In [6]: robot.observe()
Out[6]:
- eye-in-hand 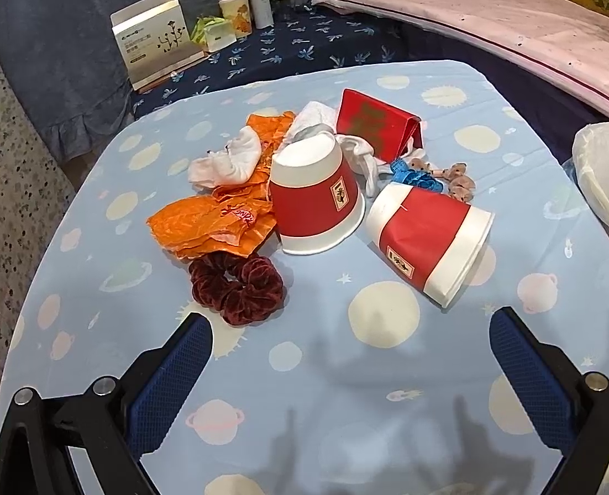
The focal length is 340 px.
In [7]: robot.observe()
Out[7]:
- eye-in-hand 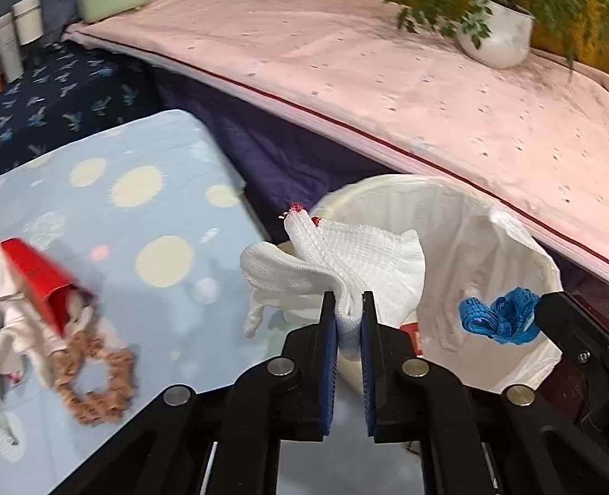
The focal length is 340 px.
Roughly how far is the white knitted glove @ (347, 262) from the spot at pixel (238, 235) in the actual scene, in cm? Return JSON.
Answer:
{"answer_cm": 17.9}
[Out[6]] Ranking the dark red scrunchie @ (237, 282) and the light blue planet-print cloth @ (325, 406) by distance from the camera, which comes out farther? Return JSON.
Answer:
{"answer": "dark red scrunchie"}
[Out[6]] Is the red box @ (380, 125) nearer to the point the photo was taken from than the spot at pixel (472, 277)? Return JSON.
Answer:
{"answer": false}
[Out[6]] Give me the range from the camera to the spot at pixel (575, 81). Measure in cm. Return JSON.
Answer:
{"answer_cm": 34.5}
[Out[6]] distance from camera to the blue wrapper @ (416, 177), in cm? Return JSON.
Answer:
{"answer_cm": 27.1}
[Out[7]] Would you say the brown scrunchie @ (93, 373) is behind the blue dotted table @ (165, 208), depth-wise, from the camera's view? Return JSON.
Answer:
{"answer": false}
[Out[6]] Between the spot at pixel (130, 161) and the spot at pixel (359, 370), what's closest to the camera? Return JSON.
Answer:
{"answer": "spot at pixel (359, 370)"}
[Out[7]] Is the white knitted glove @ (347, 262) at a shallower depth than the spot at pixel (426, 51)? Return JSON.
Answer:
{"answer": true}
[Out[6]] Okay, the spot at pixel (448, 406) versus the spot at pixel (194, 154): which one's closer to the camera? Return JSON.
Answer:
{"answer": "spot at pixel (448, 406)"}
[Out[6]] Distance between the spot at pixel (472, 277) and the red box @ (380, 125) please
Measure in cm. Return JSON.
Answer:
{"answer_cm": 17.0}
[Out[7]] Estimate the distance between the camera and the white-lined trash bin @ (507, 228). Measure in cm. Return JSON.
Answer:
{"answer_cm": 29.6}
